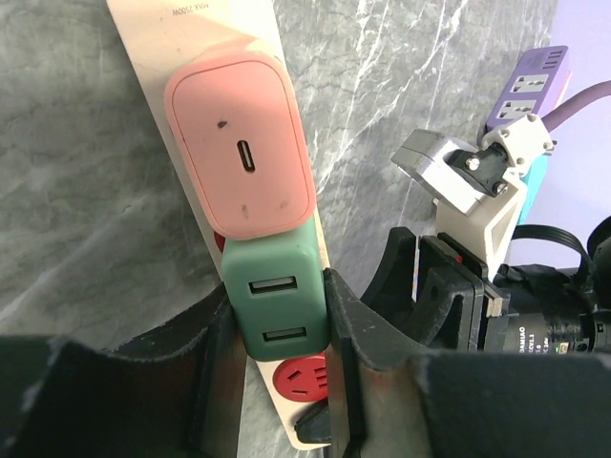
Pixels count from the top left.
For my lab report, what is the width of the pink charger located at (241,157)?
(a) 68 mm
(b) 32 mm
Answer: (b) 32 mm
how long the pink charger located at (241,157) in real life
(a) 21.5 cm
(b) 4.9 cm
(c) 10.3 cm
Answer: (b) 4.9 cm
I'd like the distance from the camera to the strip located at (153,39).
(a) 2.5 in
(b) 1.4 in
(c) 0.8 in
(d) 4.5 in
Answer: (d) 4.5 in
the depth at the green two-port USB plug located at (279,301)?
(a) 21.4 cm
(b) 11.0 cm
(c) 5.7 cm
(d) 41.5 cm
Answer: (b) 11.0 cm
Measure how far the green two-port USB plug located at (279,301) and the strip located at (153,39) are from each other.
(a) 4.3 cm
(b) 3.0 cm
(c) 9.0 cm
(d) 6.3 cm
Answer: (c) 9.0 cm
